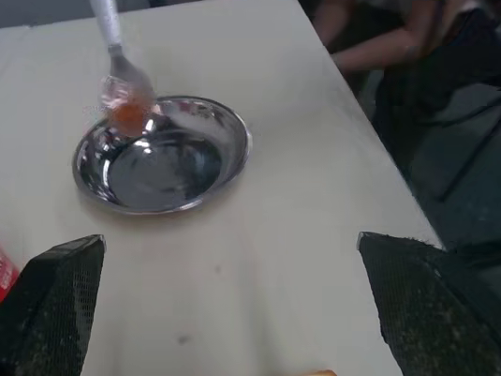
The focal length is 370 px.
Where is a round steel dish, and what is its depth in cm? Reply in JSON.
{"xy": [190, 150], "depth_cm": 31.4}
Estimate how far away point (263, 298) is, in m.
0.223
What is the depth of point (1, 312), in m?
0.062
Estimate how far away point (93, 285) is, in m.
0.091
